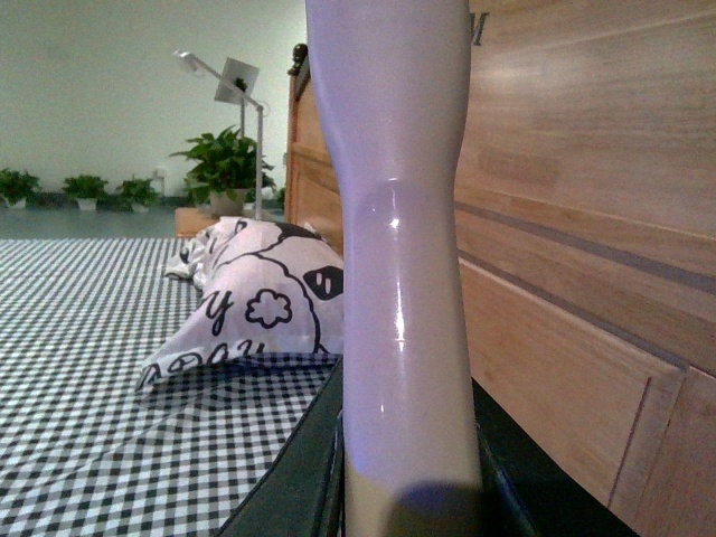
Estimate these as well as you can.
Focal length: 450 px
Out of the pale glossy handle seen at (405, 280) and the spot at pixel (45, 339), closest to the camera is the pale glossy handle seen at (405, 280).
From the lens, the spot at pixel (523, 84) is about 50.1 cm away.
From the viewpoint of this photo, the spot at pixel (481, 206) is 56.2 cm away.
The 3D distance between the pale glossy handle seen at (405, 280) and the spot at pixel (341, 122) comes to 4.0 cm.
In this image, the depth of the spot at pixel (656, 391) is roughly 34.3 cm.
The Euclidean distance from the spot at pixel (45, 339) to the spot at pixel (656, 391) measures 92.3 cm.
